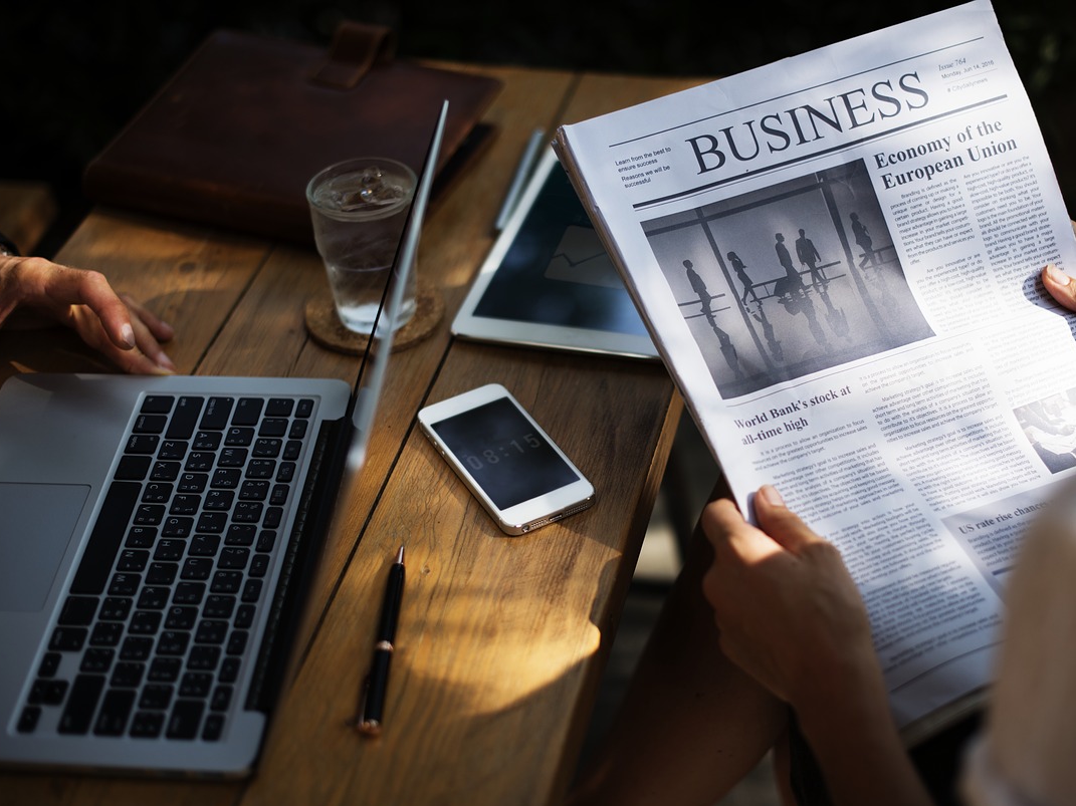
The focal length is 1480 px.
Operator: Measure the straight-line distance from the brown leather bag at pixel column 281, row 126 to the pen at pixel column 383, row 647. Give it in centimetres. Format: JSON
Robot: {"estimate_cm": 49.9}
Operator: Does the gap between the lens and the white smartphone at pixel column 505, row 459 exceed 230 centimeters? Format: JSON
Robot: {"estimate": false}
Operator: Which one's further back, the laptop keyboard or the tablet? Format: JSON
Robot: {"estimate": "tablet"}
